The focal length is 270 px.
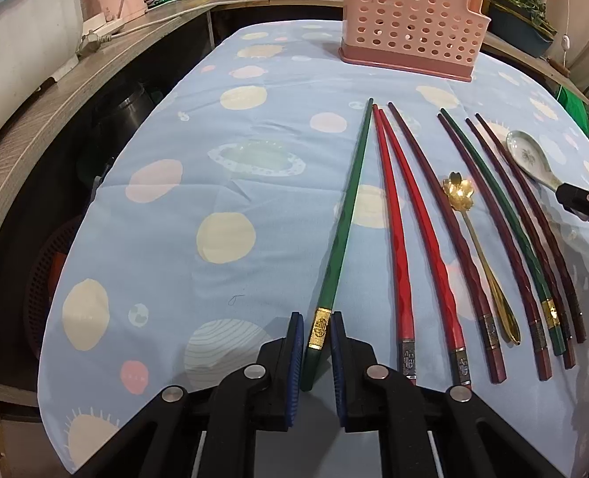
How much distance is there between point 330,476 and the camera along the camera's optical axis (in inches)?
3.41

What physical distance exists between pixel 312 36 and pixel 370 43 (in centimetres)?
13.4

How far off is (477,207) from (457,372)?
11.5cm

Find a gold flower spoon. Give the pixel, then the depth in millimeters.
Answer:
(461, 188), 157 millimeters

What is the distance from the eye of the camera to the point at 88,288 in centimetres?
13.8

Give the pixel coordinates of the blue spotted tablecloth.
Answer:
[226, 174]

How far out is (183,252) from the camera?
149 millimetres

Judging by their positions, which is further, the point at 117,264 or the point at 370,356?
the point at 117,264

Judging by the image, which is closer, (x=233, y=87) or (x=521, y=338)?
(x=521, y=338)

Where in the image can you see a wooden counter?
(72,109)

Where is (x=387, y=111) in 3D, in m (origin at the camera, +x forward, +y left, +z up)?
(0.215, -0.081, 0.116)

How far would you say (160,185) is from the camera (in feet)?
0.580

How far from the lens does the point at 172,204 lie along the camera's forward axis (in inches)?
6.58

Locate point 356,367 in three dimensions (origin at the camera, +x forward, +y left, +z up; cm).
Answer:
(7.5, -1.9, -4.0)

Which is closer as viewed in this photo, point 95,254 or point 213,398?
point 213,398

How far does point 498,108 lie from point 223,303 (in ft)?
1.175

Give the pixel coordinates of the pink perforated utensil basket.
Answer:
(412, 20)

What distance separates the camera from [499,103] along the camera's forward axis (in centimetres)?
24.0

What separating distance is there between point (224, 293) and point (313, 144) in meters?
0.122

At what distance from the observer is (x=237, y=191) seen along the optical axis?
170 millimetres

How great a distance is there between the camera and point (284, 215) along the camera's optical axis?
159 millimetres
